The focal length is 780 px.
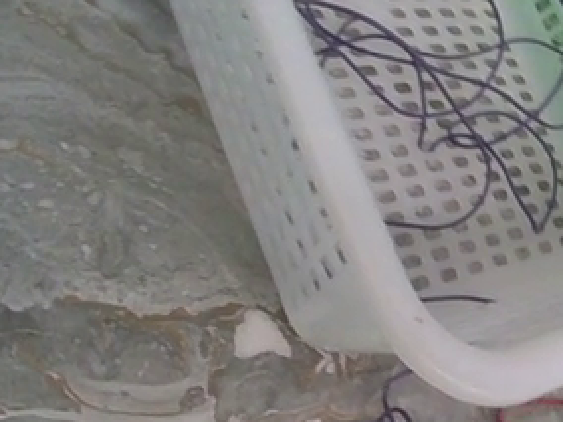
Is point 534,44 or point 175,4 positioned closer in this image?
point 175,4

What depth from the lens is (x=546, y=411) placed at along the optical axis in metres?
0.32

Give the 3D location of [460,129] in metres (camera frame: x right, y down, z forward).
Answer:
(0.082, -0.037, 0.354)

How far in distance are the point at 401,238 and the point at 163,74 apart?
0.11 m

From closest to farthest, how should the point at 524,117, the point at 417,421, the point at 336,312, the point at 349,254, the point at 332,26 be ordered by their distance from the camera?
1. the point at 349,254
2. the point at 336,312
3. the point at 417,421
4. the point at 332,26
5. the point at 524,117

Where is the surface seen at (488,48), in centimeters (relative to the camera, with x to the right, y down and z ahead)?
(10.2, -7.9, 38.0)

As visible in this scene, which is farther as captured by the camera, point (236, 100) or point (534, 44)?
point (534, 44)

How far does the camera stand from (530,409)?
1.033 ft

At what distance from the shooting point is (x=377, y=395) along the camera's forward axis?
0.28 metres

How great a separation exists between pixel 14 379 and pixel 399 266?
0.408 ft

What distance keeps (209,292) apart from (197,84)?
83 millimetres

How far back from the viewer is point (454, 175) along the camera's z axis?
340mm

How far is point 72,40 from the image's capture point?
0.954 ft

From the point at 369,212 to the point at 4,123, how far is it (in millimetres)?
141

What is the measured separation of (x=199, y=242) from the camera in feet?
0.92

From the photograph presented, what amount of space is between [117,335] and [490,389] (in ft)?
0.41

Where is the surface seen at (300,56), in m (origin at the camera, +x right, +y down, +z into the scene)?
(0.005, -0.036, 0.191)

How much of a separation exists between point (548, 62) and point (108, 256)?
9.83 inches

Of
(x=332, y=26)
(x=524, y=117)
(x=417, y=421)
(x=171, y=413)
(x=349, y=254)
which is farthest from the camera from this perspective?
(x=524, y=117)

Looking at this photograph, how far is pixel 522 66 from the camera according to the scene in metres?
0.39

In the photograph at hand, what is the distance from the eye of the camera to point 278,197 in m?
0.24

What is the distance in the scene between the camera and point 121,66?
0.29 m

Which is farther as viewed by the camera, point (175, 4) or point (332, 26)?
point (332, 26)
